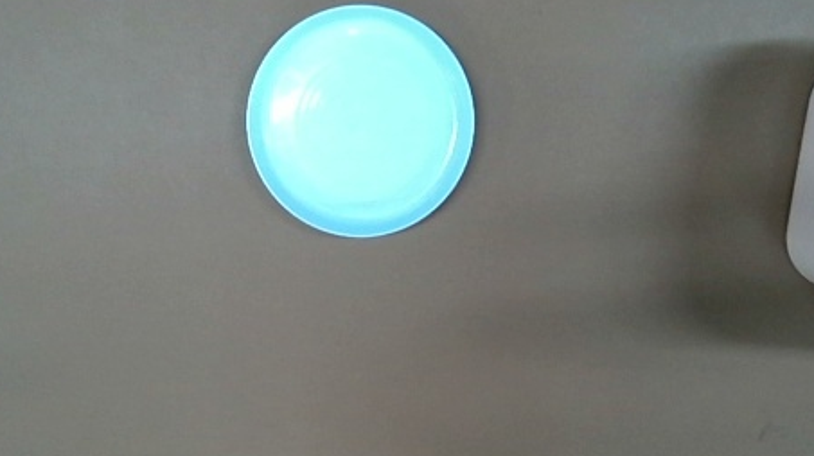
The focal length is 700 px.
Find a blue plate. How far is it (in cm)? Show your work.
Location: (360, 115)
Opposite edges: (360, 6), (360, 236)
Size in the image = 236 - 6 = 230 px
Real size ≈ 18.4 cm
Depth = focal length × real size / size in the image = 700 × 18.4 / 230 = 56.0 cm
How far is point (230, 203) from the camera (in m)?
0.598
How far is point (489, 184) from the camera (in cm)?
59.1
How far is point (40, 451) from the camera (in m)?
0.644
